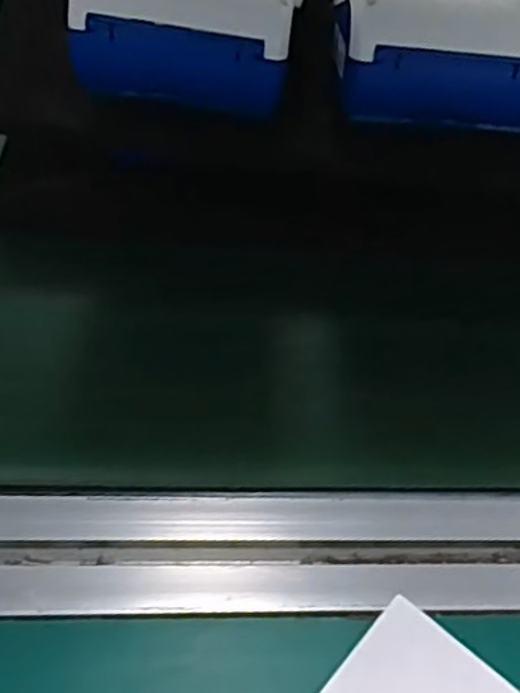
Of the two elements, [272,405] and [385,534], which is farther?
[272,405]

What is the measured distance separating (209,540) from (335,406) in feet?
0.246

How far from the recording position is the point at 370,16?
28.2 cm

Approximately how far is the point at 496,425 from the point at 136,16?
0.639 ft

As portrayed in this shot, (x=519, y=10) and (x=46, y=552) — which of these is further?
(x=519, y=10)

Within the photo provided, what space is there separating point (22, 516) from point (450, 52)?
0.716 ft

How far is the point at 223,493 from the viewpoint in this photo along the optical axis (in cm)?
26.0

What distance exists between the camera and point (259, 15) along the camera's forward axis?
0.911 feet

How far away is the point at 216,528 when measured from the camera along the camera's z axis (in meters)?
0.258

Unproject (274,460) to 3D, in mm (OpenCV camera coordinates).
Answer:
(5, 40, 274)

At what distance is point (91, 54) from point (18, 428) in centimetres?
13.6

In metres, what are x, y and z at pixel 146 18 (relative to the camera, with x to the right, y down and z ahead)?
(-0.039, -0.113, 0.278)

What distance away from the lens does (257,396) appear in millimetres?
301

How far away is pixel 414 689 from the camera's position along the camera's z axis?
0.216m

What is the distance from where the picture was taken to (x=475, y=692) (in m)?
0.217

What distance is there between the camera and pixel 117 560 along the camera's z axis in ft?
0.843

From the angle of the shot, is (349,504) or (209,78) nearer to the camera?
(349,504)

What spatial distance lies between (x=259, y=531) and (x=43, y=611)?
7.1 centimetres

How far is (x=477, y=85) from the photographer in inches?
11.45

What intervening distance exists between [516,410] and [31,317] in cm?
20.2

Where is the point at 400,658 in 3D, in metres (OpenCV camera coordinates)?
(0.041, 0.091, 0.221)
